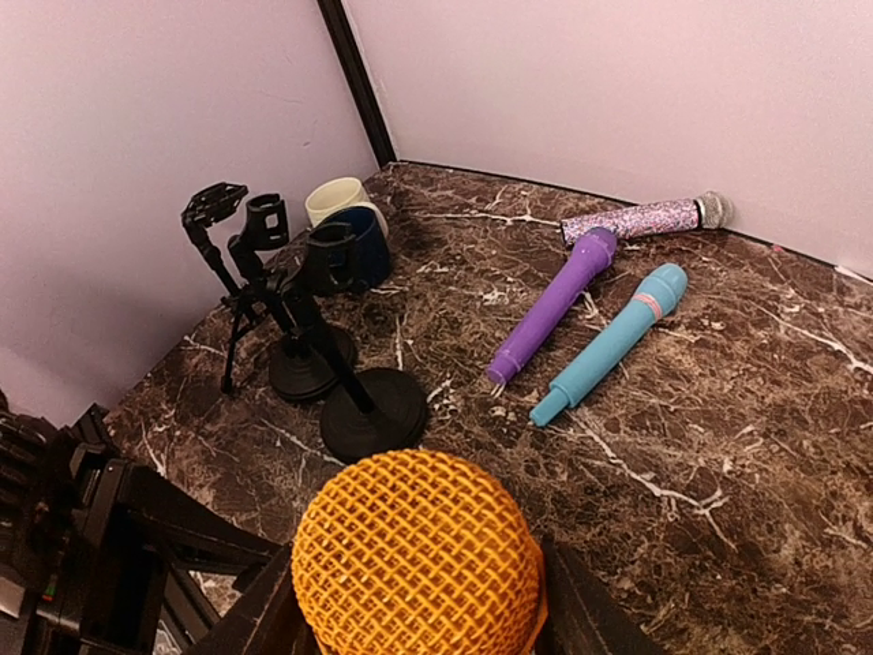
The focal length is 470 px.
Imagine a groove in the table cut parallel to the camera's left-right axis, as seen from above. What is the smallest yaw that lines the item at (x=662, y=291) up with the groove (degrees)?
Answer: 35°
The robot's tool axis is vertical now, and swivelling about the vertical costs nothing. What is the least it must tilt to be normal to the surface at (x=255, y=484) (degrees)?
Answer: 0°
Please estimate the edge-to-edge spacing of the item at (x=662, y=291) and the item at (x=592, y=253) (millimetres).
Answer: 42 millimetres
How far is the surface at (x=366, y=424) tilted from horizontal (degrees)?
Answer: 4°
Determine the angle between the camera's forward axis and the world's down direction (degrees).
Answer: 45°
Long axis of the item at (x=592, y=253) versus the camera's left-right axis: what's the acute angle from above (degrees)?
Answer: 45°
